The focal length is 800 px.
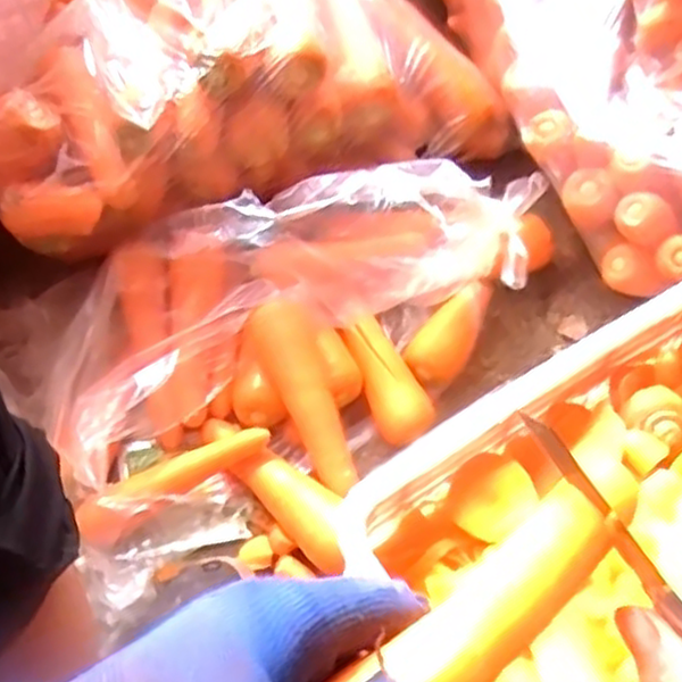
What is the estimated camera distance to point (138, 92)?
2.234 feet

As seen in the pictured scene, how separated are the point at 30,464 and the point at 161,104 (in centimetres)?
38.6

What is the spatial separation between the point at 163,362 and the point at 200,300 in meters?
0.07

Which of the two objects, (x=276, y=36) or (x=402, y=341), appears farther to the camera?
(x=402, y=341)

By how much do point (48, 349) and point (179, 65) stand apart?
298mm

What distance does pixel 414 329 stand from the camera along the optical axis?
82.2cm

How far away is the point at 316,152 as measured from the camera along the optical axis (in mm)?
800

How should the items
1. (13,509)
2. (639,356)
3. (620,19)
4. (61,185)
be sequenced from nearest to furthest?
1. (13,509)
2. (639,356)
3. (61,185)
4. (620,19)

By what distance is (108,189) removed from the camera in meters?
0.70

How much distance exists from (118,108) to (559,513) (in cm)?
53.7

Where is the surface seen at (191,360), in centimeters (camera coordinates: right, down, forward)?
(-13.7, 1.8, 72.9)

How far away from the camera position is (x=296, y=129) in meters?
0.76

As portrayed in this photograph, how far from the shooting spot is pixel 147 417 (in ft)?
2.21

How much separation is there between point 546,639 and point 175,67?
0.54 m

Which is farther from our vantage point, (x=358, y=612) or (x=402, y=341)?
(x=402, y=341)

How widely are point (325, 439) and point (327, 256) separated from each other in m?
0.17

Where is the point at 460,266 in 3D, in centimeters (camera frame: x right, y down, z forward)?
(11.2, -7.0, 75.8)

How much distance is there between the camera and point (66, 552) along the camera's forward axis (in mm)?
412

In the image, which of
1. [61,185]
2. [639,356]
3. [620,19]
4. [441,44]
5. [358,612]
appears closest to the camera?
[358,612]

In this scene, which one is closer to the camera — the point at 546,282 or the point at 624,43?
the point at 624,43

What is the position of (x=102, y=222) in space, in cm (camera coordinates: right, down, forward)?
(-22.0, -11.0, 73.1)

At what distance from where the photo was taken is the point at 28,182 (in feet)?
2.30

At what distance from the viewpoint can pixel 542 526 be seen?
294mm
